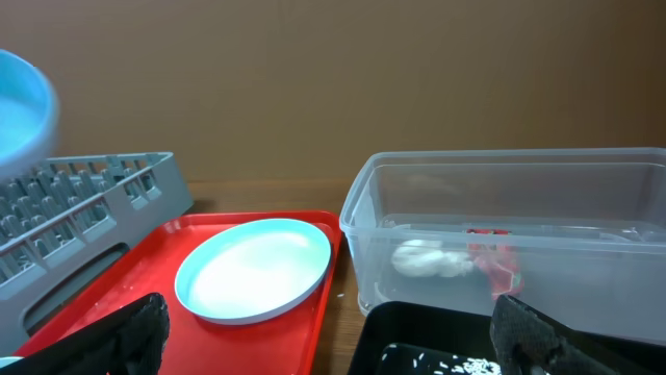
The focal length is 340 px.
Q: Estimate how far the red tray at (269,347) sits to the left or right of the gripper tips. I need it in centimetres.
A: 5.7 cm to the left
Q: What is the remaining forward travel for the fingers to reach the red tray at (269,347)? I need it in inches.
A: roughly 5.8 in
